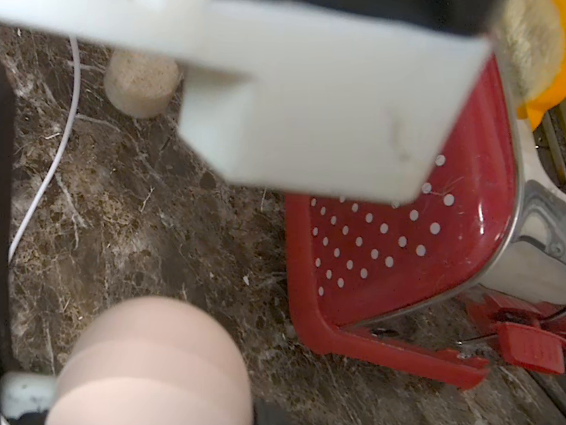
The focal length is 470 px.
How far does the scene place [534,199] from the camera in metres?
0.300

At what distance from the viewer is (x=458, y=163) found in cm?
30.9

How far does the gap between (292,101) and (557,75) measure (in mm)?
298

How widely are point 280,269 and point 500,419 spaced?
0.229m

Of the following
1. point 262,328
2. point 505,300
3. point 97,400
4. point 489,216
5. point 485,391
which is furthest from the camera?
point 485,391

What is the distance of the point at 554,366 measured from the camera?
345mm

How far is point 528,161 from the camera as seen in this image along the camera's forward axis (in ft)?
1.000

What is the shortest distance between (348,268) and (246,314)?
0.091 meters

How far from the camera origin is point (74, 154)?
1.182 ft

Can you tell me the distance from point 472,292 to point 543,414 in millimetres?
272

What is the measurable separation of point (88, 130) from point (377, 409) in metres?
0.319

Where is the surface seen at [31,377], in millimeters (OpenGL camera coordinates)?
(-59, -37, -104)

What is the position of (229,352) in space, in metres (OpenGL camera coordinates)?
(-0.012, -0.027, -0.101)

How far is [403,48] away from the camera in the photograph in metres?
0.053

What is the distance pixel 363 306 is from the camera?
1.180ft

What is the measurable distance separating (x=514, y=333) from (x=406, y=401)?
5.70 inches

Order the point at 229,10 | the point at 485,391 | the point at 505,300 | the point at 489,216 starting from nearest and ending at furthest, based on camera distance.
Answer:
the point at 229,10
the point at 489,216
the point at 505,300
the point at 485,391

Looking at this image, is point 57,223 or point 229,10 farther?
point 57,223

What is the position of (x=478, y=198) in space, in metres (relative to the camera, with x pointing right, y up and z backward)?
(0.100, 0.009, -0.299)

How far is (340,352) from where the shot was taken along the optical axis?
0.397 meters

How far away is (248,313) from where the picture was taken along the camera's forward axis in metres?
0.399

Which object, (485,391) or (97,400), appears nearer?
(97,400)

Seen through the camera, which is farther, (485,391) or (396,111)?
(485,391)
